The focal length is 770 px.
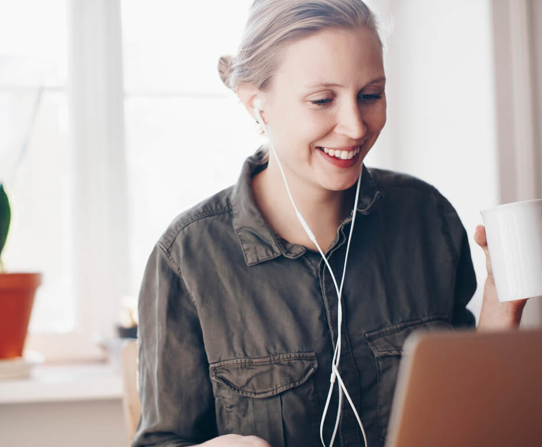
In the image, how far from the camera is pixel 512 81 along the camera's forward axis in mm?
1681

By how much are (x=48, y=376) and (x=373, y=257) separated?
0.84 meters

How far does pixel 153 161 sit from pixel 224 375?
36.6 inches

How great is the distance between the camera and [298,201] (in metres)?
1.20

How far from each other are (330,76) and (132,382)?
0.59m

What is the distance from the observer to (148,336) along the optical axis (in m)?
1.15

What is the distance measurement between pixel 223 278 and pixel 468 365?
681 mm

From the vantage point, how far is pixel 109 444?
1.77m

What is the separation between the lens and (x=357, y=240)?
4.08ft

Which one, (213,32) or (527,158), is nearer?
(527,158)

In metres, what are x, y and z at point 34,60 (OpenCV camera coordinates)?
(-0.58, -0.40, 1.87)

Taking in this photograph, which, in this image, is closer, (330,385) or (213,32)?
(330,385)

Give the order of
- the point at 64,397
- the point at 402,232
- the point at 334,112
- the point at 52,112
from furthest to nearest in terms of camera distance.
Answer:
the point at 52,112 > the point at 64,397 > the point at 402,232 > the point at 334,112

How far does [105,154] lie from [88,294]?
34 centimetres

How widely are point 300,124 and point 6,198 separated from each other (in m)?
0.80

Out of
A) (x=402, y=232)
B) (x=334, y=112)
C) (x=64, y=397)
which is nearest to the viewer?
(x=334, y=112)

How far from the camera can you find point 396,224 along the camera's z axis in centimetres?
129

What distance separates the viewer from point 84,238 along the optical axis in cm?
187

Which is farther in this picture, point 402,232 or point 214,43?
point 214,43

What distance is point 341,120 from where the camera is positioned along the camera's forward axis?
1071 millimetres

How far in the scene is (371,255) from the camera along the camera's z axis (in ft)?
4.04

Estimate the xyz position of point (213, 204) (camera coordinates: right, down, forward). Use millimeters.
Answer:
(-91, -31, 1229)

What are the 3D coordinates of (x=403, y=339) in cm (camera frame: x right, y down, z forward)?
(20, 17, 119)
